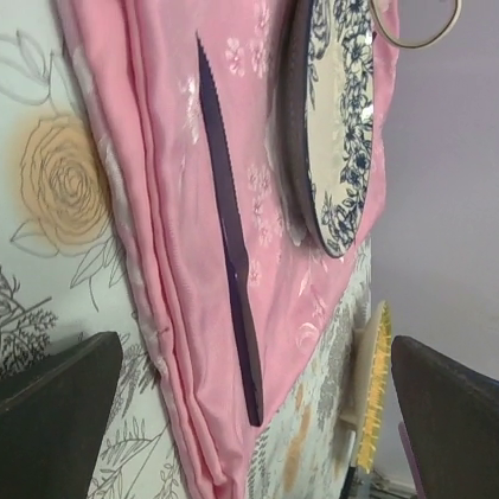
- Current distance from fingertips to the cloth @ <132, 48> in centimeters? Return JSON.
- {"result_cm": 9.9}
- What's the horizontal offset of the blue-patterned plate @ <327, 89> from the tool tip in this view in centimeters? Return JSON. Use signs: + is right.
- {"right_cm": 5.1}
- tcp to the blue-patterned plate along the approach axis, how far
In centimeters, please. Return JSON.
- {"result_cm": 25.2}
